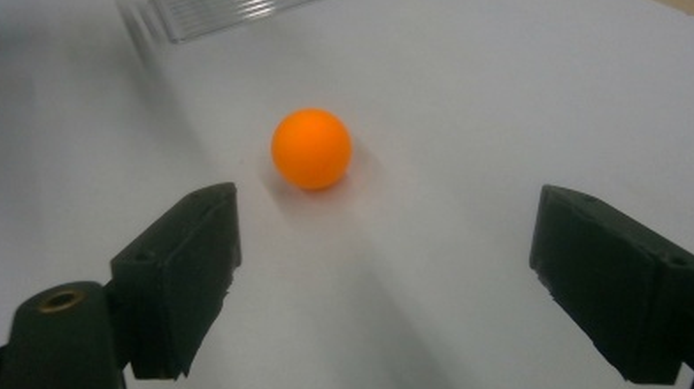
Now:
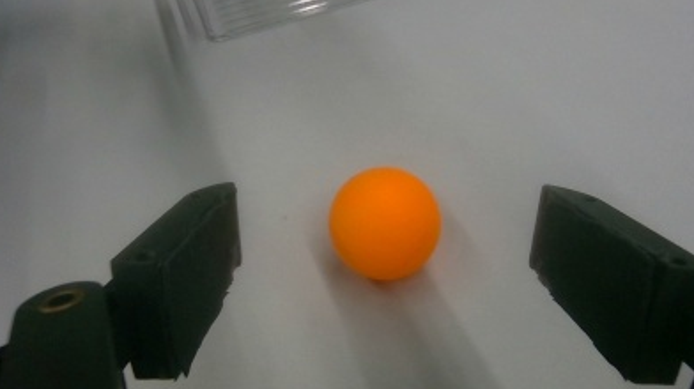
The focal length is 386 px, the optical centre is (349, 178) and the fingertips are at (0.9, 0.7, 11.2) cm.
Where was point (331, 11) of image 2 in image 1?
[273, 16]
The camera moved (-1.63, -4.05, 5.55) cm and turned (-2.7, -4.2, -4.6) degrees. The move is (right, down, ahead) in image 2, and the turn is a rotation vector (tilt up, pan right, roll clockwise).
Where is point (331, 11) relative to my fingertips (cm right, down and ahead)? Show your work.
Same point in image 1: (273, 16)
Lens distortion: small
With the camera's turn undone = (273, 16) rotated by (2.7, 4.2, 4.6) degrees = (315, -9)
Disparity in y = -9 - 11 = -20 px
Pixels from centre = -9 - 178 = -187 px
Depth = (focal length · move down - pixels from centre · move ahead) / disparity = (386 · (-4.05) - (-187) · 5.55) / (-20) = (-1563.3 - (-1037.85)) / (-20) = -525.45 / (-20) = 26.3 cm
Right of the camera = (x - centre x) · depth / focal length = (331 - 349) · 26.3 / 386 = -1.2 cm
Down from the camera = (y - centre y) · depth / focal length = (11 - 178) · 26.3 / 386 = -11.4 cm
Offset = (right, down, depth) - fingertips = (-1.2, -11.4, 26.3) - (0.9, 0.7, 11.2) = (-2.1, -12.1, 15.1) cm
Between the fingers? no
